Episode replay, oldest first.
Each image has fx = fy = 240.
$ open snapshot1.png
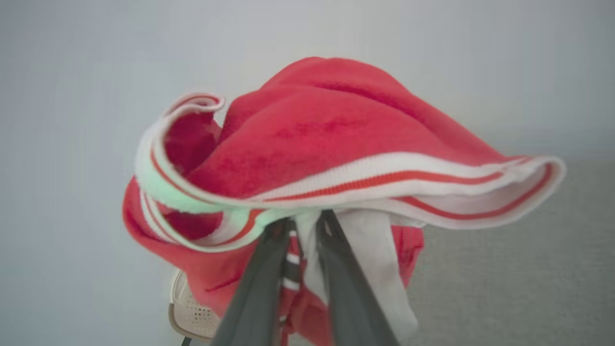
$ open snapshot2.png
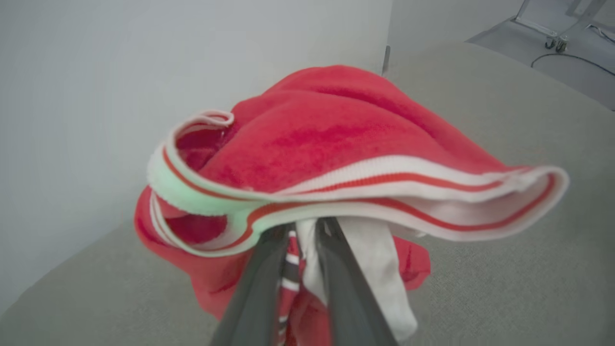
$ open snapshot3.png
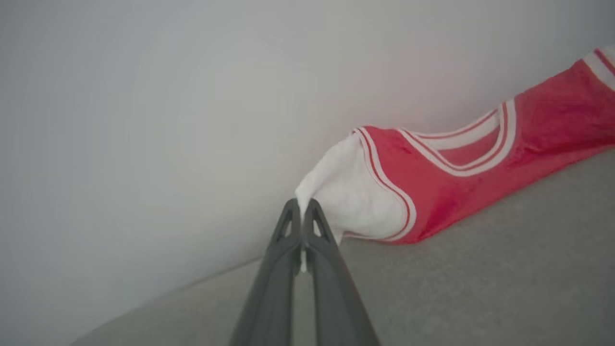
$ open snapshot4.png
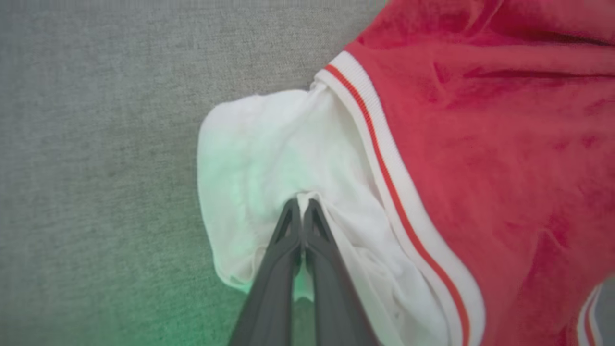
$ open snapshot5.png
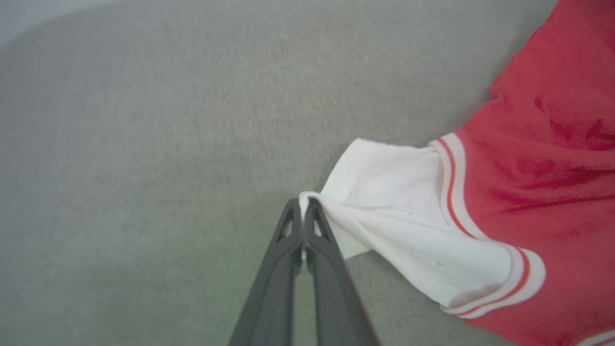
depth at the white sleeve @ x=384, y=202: 13.9 cm
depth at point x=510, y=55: 20.2 cm
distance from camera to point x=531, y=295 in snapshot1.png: 23.6 cm
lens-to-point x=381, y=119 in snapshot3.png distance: 26.7 cm
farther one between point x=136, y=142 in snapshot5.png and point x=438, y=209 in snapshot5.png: point x=136, y=142 in snapshot5.png
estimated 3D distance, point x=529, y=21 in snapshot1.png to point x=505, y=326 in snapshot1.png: 37.2 cm
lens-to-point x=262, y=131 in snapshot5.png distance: 17.0 cm
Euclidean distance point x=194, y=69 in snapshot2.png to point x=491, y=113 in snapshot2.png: 52.3 cm
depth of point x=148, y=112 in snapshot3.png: 24.9 cm
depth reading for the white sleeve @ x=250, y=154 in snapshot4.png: 9.2 cm
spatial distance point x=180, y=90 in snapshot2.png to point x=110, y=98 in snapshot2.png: 10.5 cm
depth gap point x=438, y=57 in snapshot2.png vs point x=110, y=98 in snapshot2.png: 16.1 cm
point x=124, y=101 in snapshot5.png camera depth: 18.7 cm
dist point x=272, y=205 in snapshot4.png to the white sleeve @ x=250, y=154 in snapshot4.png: 2.2 cm
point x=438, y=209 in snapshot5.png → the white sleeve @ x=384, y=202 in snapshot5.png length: 3.4 cm
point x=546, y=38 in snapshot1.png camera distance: 30.1 cm
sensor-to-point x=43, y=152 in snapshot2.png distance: 35.2 cm
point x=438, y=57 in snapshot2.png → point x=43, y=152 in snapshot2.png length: 76.9 cm
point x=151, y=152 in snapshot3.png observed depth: 25.7 cm
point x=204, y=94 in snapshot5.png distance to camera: 18.7 cm
